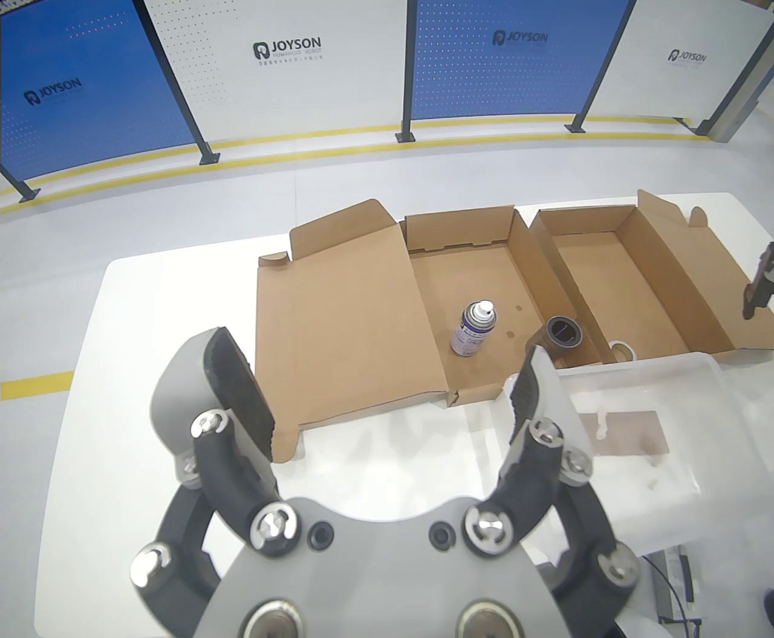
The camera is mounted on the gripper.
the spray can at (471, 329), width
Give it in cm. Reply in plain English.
The span of the spray can at (471, 329) from edge to edge is 3.8 centimeters.

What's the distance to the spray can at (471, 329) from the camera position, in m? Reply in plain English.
From the lens, the spray can at (471, 329) is about 0.383 meters away.

